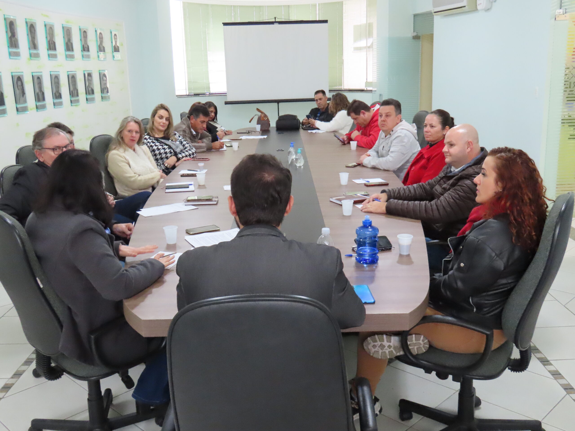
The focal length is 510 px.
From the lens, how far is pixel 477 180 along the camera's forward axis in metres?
1.94

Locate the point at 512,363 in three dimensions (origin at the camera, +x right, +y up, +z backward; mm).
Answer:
(786, -518, -1801)

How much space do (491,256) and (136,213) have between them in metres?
2.72

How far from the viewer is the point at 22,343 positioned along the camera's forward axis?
2861 mm

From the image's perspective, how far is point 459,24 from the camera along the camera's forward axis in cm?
649

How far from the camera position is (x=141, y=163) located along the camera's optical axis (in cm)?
392

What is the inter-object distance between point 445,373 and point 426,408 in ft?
1.36

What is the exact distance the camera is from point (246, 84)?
30.6 ft

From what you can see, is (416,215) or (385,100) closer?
(416,215)

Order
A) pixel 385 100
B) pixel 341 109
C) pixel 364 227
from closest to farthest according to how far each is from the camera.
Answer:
pixel 364 227 < pixel 385 100 < pixel 341 109

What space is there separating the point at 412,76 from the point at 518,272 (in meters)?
7.35

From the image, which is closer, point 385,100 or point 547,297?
point 547,297

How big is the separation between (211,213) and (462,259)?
1453 millimetres

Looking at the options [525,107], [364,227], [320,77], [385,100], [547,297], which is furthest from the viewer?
[320,77]

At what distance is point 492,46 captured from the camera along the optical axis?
568 cm

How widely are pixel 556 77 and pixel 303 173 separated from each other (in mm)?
2589

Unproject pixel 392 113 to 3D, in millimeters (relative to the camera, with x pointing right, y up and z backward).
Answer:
(826, 808, -4055)

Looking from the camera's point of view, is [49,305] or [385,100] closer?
[49,305]

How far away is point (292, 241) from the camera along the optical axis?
4.05ft

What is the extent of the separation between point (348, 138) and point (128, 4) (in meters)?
4.40

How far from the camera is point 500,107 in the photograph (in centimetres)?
554

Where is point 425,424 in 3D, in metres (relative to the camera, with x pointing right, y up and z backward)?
(0.56, -0.85, -2.09)

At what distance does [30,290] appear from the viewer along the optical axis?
1.66 metres
